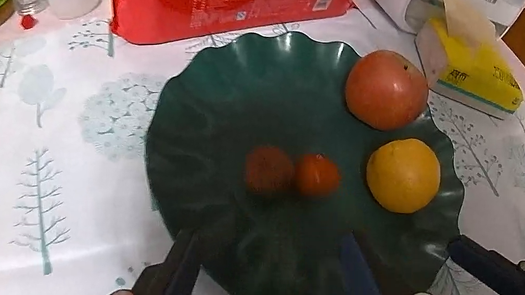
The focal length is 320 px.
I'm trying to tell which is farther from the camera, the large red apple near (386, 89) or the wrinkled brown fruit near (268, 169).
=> large red apple
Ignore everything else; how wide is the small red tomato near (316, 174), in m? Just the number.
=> 0.029
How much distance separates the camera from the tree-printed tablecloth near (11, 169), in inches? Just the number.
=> 7.2
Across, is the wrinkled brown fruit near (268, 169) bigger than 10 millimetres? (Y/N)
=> Y
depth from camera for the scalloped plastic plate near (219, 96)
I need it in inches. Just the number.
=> 9.6
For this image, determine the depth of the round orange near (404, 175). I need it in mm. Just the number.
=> 198
